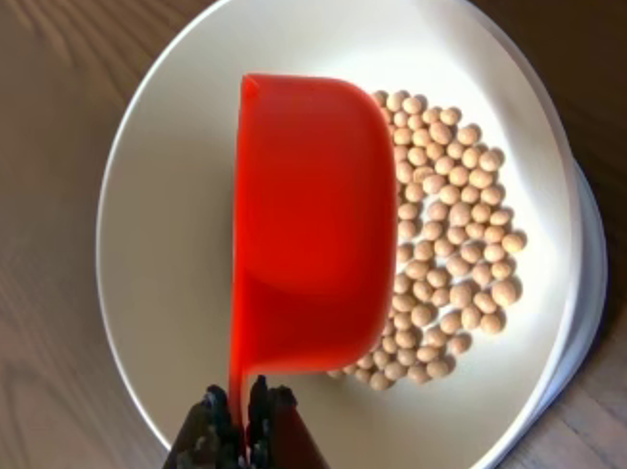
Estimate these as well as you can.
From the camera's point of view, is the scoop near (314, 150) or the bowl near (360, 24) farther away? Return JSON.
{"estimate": "bowl"}

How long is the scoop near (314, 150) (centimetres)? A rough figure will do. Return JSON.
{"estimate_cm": 5}

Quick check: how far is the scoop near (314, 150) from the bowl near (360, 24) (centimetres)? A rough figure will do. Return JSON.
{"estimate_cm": 12}

